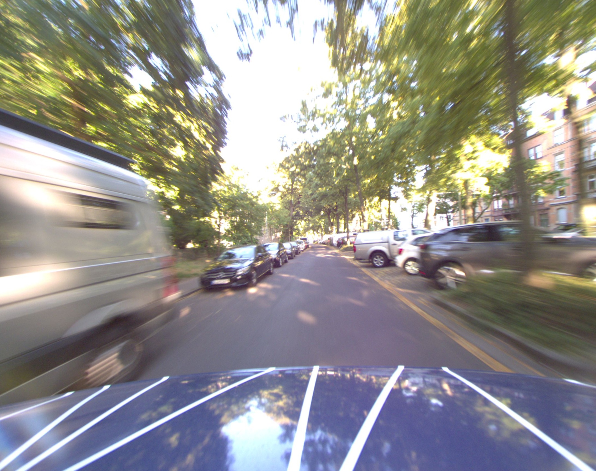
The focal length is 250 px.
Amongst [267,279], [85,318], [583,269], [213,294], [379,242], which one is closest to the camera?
[85,318]

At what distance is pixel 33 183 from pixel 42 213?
288 mm

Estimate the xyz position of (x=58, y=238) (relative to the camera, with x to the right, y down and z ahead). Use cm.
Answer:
(-225, 3, 257)

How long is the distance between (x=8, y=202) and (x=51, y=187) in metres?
0.40

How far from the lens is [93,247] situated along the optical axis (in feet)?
9.09

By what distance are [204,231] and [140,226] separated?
50.4 ft

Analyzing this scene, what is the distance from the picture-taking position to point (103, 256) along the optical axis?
2881mm

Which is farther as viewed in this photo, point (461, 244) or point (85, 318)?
point (461, 244)

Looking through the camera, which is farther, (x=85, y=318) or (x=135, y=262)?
(x=135, y=262)

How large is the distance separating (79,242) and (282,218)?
30.3 m

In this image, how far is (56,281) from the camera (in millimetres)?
2364

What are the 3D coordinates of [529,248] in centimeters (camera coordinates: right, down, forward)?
(338, 19, 338)

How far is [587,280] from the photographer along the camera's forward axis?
4.36 meters

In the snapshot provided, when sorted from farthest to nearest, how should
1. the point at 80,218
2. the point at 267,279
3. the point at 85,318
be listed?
1. the point at 267,279
2. the point at 80,218
3. the point at 85,318

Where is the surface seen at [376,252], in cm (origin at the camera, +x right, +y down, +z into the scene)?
(389, 84, 1191)

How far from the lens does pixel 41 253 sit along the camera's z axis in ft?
7.57

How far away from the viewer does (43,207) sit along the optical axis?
2.41 meters

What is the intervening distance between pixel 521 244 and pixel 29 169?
5788mm

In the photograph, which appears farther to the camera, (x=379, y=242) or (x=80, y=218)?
(x=379, y=242)

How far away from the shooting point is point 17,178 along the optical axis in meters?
2.28

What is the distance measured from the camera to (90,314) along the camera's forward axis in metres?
2.57

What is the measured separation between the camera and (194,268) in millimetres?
14078

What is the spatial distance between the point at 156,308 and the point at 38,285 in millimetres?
1445
